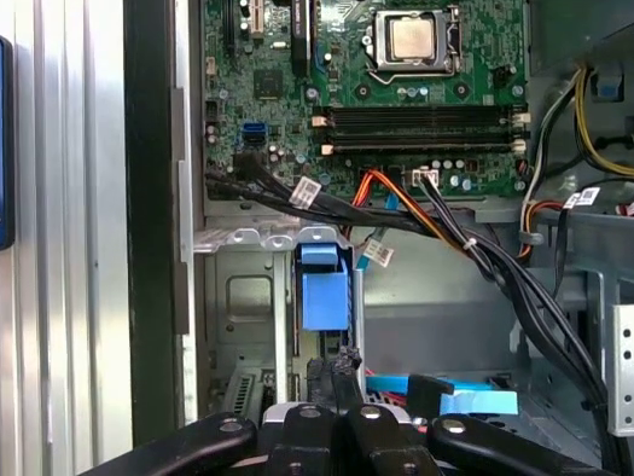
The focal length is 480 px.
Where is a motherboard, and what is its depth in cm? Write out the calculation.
Pixel: (365, 25)
Edge pixels: (205, 46), (523, 46)
Size in the image = 523 − 205 = 318 px
Real size ≈ 24.2 cm
Distance = focal length × real size / size in the image = 480 × 24.2 / 318 = 36.5 cm
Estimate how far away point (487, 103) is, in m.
0.36
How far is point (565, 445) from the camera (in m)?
0.27
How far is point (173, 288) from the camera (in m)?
0.20
